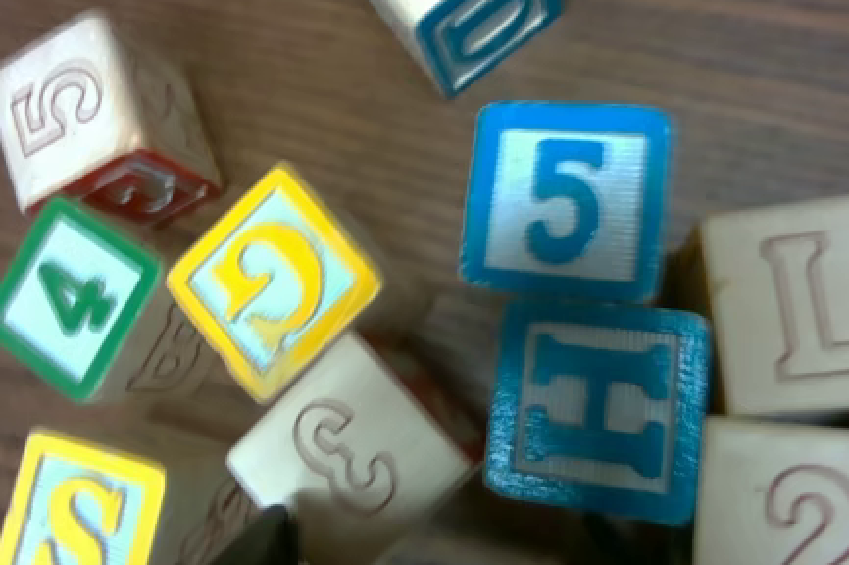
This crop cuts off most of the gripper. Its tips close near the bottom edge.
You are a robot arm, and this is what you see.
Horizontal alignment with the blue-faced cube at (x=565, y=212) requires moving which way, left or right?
right
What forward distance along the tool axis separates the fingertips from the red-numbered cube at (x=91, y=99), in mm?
54 mm
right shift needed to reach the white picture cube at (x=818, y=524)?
yes
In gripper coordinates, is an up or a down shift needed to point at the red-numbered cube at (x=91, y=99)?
up
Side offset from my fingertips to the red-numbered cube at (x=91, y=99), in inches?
3 in to the left
